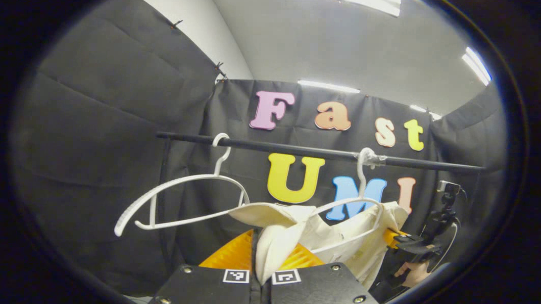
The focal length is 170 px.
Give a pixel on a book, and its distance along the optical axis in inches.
not found

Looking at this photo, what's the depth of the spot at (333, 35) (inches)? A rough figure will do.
61

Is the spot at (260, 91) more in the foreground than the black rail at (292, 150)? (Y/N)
N

